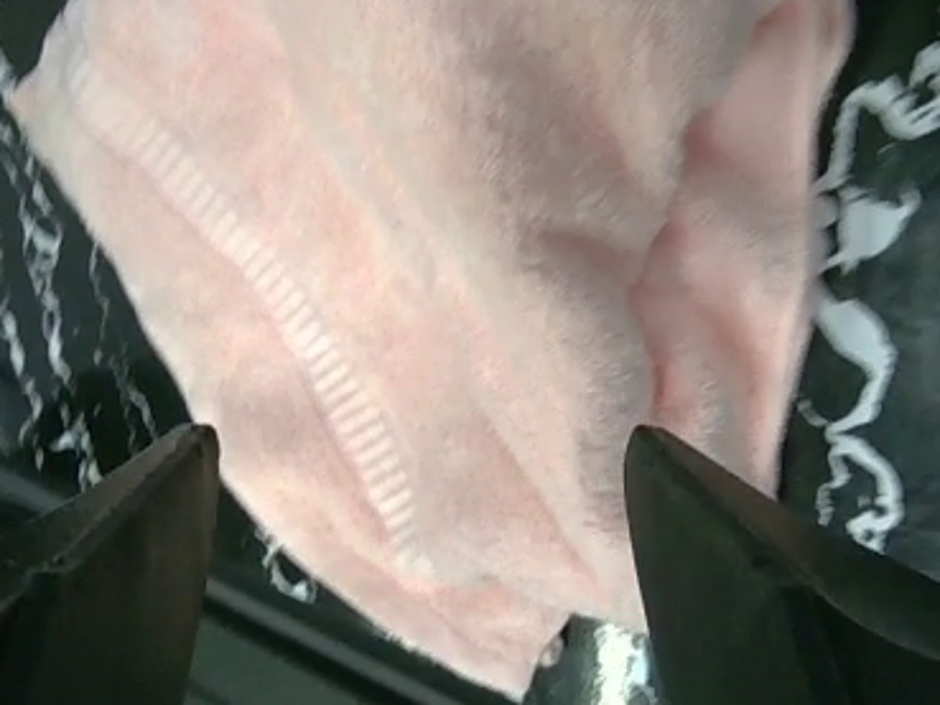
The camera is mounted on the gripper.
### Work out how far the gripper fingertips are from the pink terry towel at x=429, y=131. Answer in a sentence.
Right now, the pink terry towel at x=429, y=131 is 7.2 cm from the gripper tips.

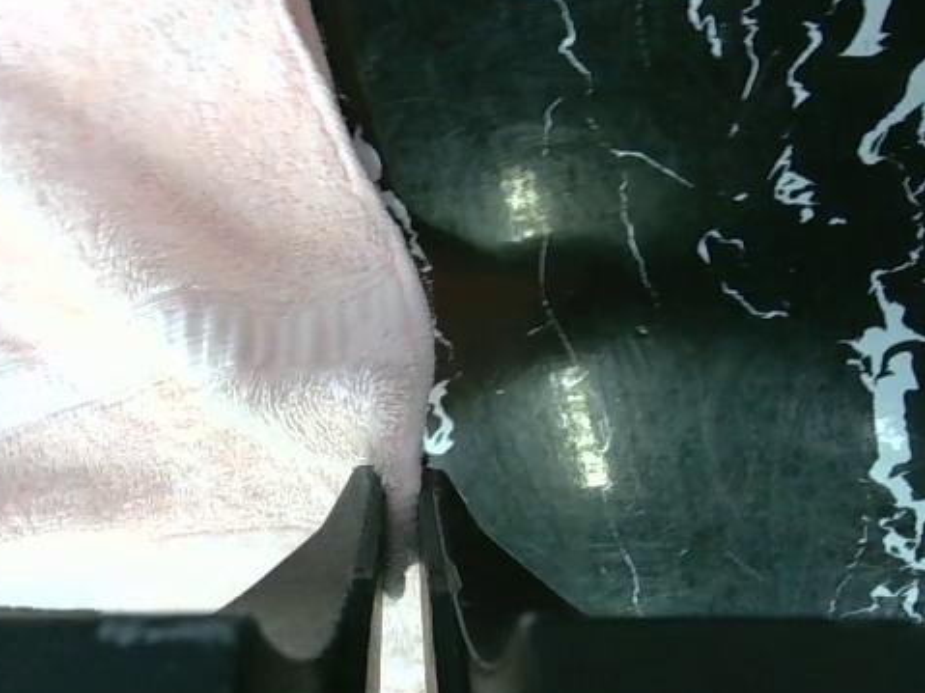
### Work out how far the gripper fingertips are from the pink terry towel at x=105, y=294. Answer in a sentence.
Right now, the pink terry towel at x=105, y=294 is 13.4 cm from the gripper tips.

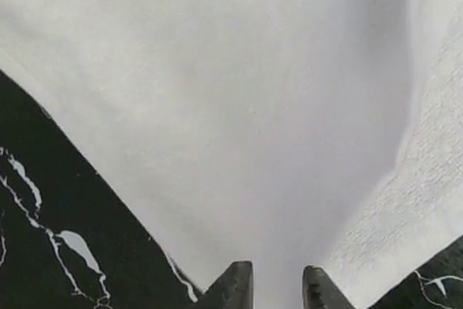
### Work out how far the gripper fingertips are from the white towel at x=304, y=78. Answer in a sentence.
Right now, the white towel at x=304, y=78 is 10.2 cm from the gripper tips.

